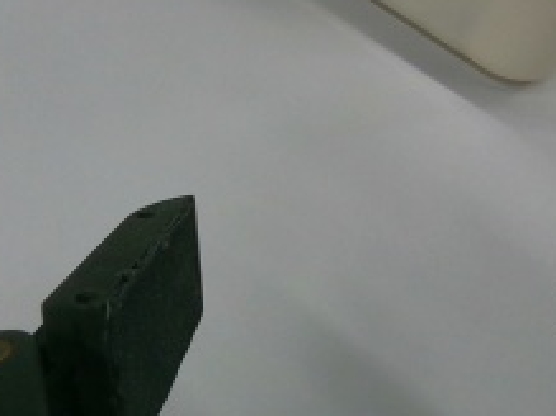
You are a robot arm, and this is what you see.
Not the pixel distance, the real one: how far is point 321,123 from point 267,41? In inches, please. Measured in 3D, the distance from point 321,123 to point 267,41 is 1.8in.
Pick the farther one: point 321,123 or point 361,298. Of point 321,123 and point 361,298, the more distant from the viewpoint is point 321,123.
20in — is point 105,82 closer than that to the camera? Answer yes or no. Yes
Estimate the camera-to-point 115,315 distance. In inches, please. Relative to the camera, point 115,315 sits at a depth of 2.7in.
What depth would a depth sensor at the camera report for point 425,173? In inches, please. Along the camera's viewing axis, point 425,173 is 7.4in out.
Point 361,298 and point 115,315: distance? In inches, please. Point 361,298 and point 115,315 sit about 4.0in from each other.
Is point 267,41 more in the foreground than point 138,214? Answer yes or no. No
